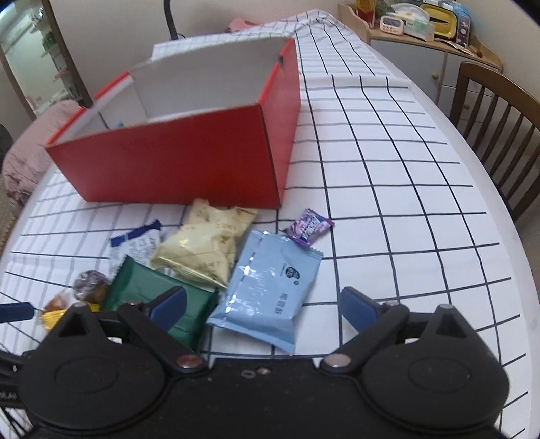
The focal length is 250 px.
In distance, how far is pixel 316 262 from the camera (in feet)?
0.637

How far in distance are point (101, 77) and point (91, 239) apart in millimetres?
1192

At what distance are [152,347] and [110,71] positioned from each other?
4.477 ft

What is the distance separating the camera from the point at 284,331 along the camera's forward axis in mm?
157

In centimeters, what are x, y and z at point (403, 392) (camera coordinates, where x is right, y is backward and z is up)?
(3.1, -4.1, -3.6)

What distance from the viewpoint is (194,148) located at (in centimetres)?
18.0

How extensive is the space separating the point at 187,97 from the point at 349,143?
0.880 feet

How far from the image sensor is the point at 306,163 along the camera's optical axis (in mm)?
265

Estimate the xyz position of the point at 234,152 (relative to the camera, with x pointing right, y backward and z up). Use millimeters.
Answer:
(-22, -179, 57)

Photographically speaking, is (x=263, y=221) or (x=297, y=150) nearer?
(x=263, y=221)

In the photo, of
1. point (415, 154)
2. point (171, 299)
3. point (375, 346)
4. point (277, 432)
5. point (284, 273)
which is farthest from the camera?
point (415, 154)

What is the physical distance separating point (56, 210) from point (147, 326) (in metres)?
0.381

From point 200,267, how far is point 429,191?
23.3 centimetres

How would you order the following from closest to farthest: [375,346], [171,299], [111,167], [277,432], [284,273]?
1. [277,432]
2. [375,346]
3. [171,299]
4. [284,273]
5. [111,167]

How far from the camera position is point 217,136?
16.7cm

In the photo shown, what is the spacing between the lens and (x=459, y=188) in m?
0.215

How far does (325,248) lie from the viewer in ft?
0.670

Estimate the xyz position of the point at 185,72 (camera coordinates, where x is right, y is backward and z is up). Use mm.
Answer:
(-122, -322, 246)

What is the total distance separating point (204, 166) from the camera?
0.647 feet

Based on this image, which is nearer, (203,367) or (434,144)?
(203,367)

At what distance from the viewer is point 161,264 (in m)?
0.190

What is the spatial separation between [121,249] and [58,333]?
0.553 feet

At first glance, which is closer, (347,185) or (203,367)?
(203,367)
